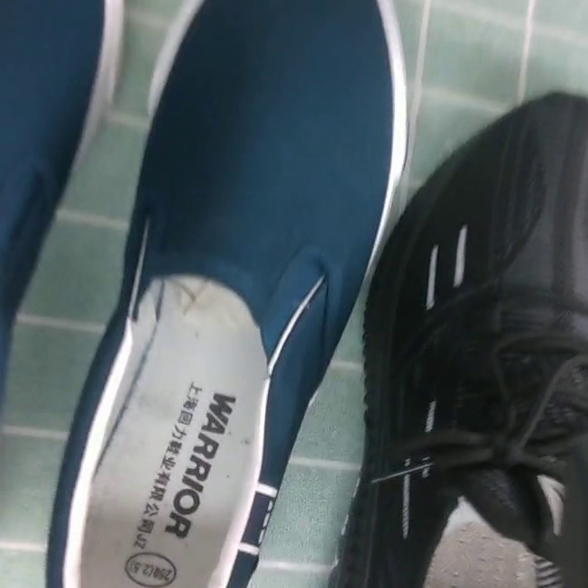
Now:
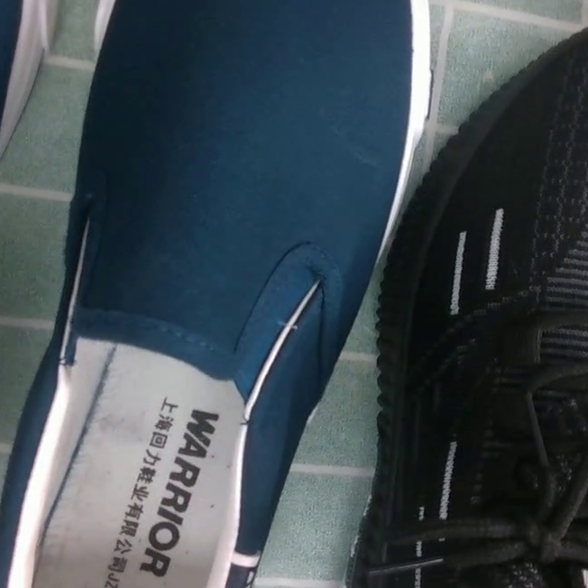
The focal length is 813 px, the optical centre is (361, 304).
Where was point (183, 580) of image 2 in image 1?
[202, 539]
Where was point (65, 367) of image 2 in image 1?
[131, 320]
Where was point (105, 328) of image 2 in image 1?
[177, 272]
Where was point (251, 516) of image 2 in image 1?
[271, 453]
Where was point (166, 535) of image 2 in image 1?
[188, 500]
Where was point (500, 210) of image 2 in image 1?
[464, 227]
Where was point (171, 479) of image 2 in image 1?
[195, 452]
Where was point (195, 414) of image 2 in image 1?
[216, 396]
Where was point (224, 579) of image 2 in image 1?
[248, 506]
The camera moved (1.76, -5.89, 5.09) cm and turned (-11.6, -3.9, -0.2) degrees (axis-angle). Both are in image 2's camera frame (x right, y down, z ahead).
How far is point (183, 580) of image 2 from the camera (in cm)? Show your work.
In image 1: (202, 539)
Lens distortion: small
Without the rotation = (202, 539) rotated by (11.6, 3.9, 0.2) degrees = (263, 366)
Parallax in y = 366 - 580 = -214 px
Pixels from centre = 366 - 304 = 62 px
Depth = (focal length × move down - pixels from centre × move ahead) / parallax = (813 × (-5.89) - 62 × 5.09) / (-214) = (-4788.57 - 315.58) / (-214) = -5104.15 / (-214) = 23.9 cm
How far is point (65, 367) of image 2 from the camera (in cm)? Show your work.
In image 1: (131, 320)
Lens distortion: small
Without the rotation = (131, 320) rotated by (11.6, 3.9, 0.2) degrees = (187, 154)
Parallax in y = 154 - 367 = -213 px
Pixels from centre = 154 - 304 = -150 px
Depth = (focal length × move down - pixels from centre × move ahead) / parallax = (813 × (-5.89) - (-150) × 5.09) / (-213) = (-4788.57 - (-763.5)) / (-213) = -4025.07 / (-213) = 18.9 cm
